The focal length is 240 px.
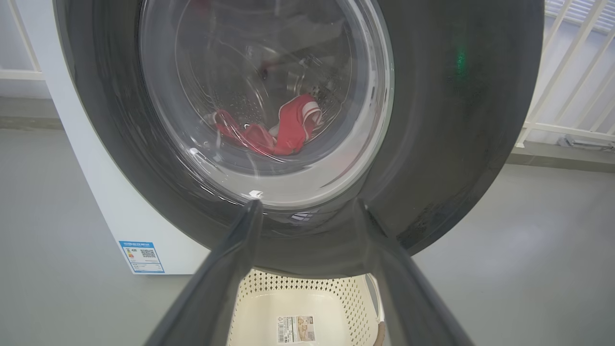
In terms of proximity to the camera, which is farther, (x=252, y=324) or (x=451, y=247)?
(x=451, y=247)

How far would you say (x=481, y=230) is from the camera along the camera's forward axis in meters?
0.82

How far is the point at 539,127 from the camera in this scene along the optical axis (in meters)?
1.28

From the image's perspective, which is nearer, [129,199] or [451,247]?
[129,199]

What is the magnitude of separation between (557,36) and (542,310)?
1.28 metres

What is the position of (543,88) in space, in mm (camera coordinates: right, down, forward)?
(1272, -430, 1185)

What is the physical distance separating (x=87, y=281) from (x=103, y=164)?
0.37m

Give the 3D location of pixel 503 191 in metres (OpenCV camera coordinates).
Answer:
(0.908, 0.111, 1.046)

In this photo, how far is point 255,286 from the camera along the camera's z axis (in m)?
0.54

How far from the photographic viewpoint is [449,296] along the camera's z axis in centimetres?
59.3

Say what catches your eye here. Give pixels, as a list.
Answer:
- door (457, 119)
- glass (288, 132)

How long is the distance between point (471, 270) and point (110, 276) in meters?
0.98

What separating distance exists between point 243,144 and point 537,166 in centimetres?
165.4

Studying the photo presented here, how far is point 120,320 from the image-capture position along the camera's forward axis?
471mm

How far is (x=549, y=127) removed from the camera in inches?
50.56

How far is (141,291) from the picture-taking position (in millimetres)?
527

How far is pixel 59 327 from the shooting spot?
0.44 meters

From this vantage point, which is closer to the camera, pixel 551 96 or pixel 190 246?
pixel 190 246
